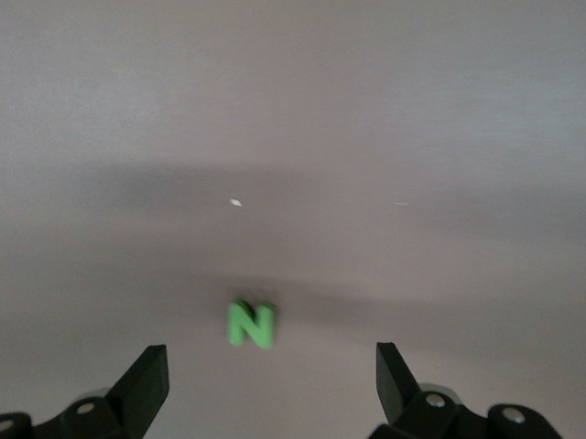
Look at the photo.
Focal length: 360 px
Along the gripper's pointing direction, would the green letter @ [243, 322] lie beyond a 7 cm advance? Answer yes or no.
yes
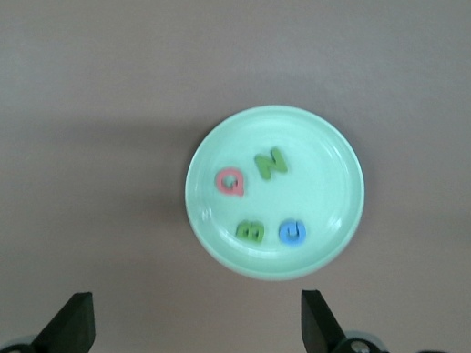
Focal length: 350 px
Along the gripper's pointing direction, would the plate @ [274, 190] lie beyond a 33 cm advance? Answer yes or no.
no
